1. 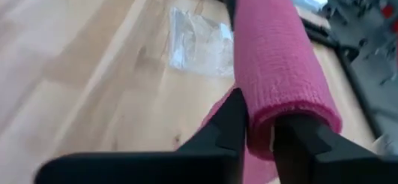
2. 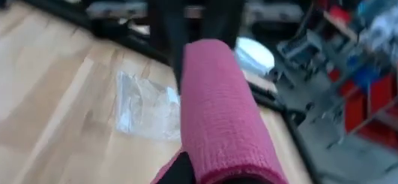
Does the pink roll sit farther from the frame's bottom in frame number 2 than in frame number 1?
no
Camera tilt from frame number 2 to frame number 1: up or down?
down
